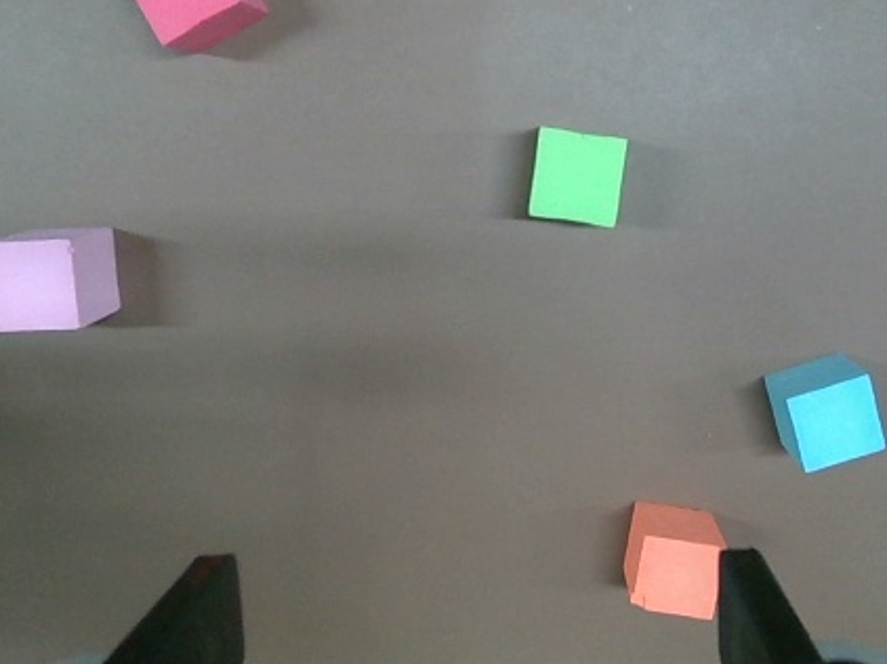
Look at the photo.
In the left-right direction, the green block at x=579, y=167 is displaced from the claw by 4.4 cm to the right.
The remaining forward travel before the fingers are even with the green block at x=579, y=167 is 39.3 cm.
Per the wrist feed, pointing the jaws at the green block at x=579, y=167 needs a move up.
